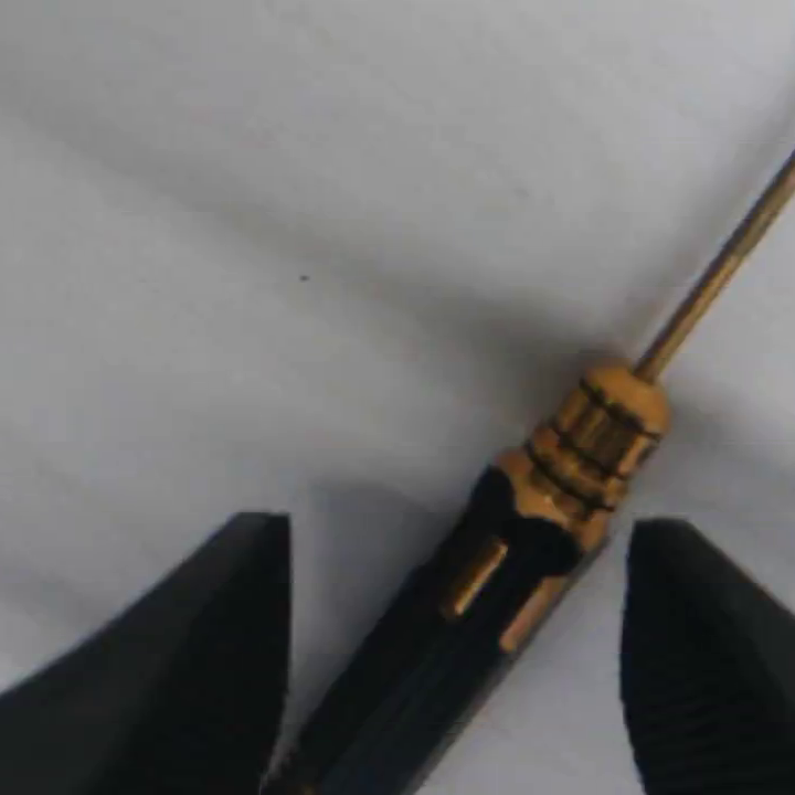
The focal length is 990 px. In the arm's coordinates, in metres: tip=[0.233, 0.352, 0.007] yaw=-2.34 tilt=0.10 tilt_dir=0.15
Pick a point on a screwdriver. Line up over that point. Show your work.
Screwdriver: pixel (580, 453)
Spot straight below the gripper: (459, 568)
Gap right in the picture ≈ 0.014 m
Gap up in the picture ≈ 0.015 m
Picture right, in the arm's axes = (cos(yaw), sin(yaw)) = (cos(-2.34), sin(-2.34)) = (-0.696, -0.718)
Picture up, in the arm's axes = (-sin(yaw), cos(yaw)) = (0.718, -0.696)
Move = gap right × picture right + gap up × picture up = 0.014 × (-0.696, -0.718) + 0.015 × (0.718, -0.696) = (0.001, -0.020) m
New position = tip + move = (0.233, 0.352) + (0.001, -0.020) = (0.234, 0.332) m
Length of the move = √(0.001² + (-0.020)²) = 0.02002 m
Lined up before moving (within 0.02 m)? 0.02002 ≥ 0.02, so no
